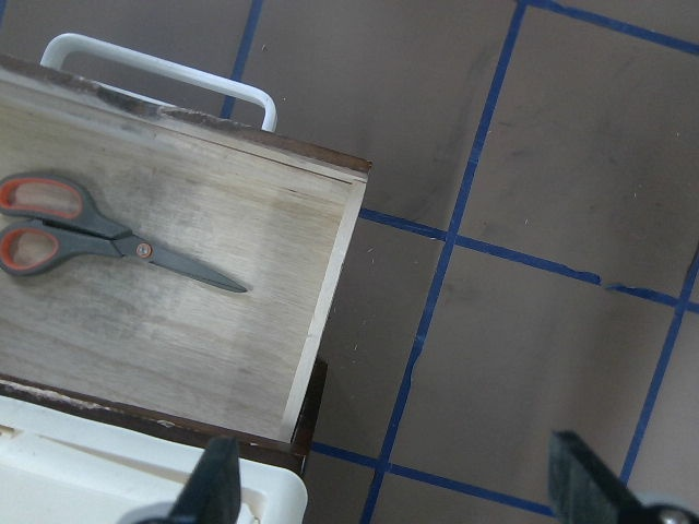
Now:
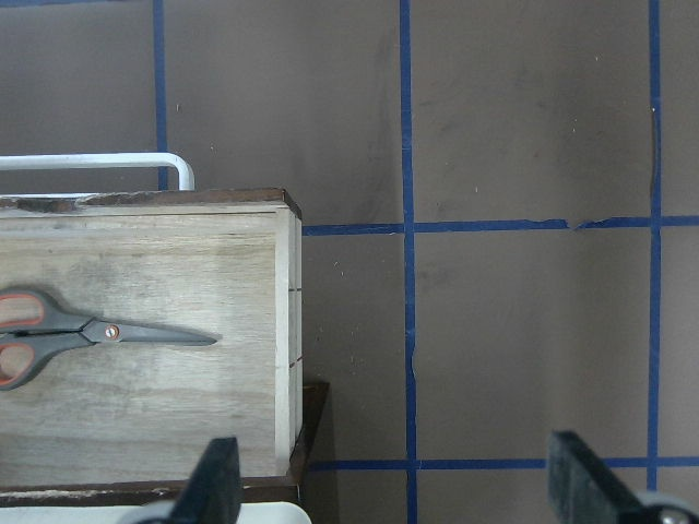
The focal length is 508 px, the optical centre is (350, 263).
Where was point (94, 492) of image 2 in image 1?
[96, 406]
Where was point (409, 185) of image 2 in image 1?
[464, 196]
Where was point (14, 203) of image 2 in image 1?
[94, 90]
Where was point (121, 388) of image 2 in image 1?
[136, 308]
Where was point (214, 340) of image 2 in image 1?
[245, 289]
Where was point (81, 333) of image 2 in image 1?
[113, 242]
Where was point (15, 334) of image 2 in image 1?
[44, 222]
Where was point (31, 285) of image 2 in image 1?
[73, 177]
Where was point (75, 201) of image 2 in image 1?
[158, 108]
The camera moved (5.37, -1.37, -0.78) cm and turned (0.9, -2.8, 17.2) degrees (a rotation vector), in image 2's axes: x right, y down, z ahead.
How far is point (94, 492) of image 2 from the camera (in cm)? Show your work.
Same point in image 1: (96, 406)
Lens distortion: small
With the camera's turn undone = (96, 406) rotated by (-0.9, 2.8, -17.2) degrees = (178, 476)
Parallax in x = 178 - 94 = 84 px
Pixels from centre = 178 - 350 = -172 px
Depth = (focal length * move right - pixels from centre * move ahead) / parallax = (508 * 5.37 - (-172) * (-0.78)) / 84 = (2727.96 - 134.16) / 84 = 2593.8 / 84 = 30.9 cm
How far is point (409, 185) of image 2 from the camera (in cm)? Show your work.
Same point in image 1: (464, 196)
Lens distortion: small
With the camera's turn undone = (464, 196) rotated by (-0.9, 2.8, -17.2) degrees = (466, 169)
Parallax in x = 466 - 409 = 57 px
Pixels from centre = 466 - 350 = 116 px
Depth = (focal length * move right - pixels from centre * move ahead) / parallax = (508 * 5.37 - 116 * (-0.78)) / 57 = (2727.96 - (-90.48)) / 57 = 2818.44 / 57 = 49.4 cm
